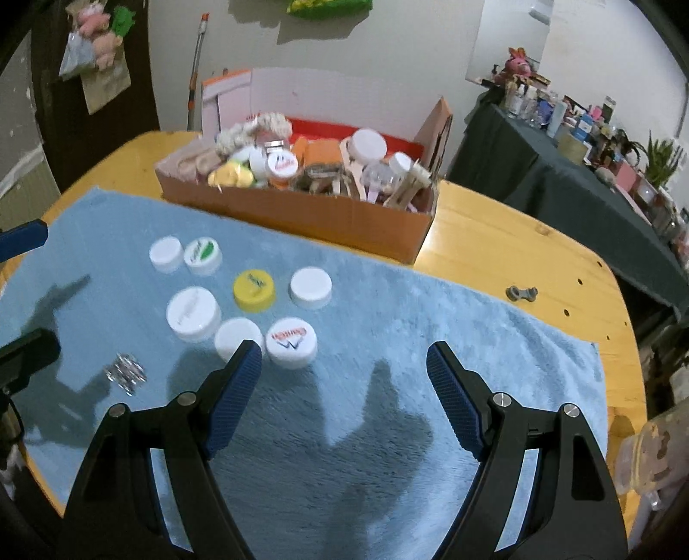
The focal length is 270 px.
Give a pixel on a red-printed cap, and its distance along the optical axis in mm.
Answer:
(291, 342), 150 mm

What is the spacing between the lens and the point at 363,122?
32.1 centimetres

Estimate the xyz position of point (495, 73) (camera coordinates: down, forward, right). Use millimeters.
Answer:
(-854, 740, 648)

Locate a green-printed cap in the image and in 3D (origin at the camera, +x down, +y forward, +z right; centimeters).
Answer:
(202, 256), at (-1.4, 18.4, -10.7)

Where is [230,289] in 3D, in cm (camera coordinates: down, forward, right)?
(1.1, 18.4, -8.3)

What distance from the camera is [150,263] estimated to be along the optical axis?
189 mm

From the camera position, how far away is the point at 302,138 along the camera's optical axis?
0.843ft

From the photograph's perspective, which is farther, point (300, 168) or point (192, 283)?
point (300, 168)

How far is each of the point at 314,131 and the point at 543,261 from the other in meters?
0.356

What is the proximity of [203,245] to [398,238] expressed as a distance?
154mm

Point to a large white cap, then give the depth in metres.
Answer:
(193, 314), 0.154 metres

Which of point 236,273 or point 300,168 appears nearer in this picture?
point 236,273

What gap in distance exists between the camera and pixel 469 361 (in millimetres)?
165

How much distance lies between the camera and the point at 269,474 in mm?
110

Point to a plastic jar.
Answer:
(646, 452)

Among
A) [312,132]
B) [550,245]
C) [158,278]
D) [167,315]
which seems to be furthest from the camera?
[312,132]

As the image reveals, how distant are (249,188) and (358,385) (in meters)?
0.161

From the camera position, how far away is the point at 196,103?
1.091 metres

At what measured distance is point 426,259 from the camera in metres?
0.232

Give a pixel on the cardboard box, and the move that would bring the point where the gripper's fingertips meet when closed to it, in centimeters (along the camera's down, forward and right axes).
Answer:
(301, 215), offset (-8.3, 7.6, -3.3)

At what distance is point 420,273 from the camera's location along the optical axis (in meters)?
0.212

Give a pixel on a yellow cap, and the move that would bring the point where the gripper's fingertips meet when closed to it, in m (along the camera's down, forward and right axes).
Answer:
[254, 289], offset (-0.026, 0.042, -0.060)

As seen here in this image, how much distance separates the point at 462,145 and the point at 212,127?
108.4cm
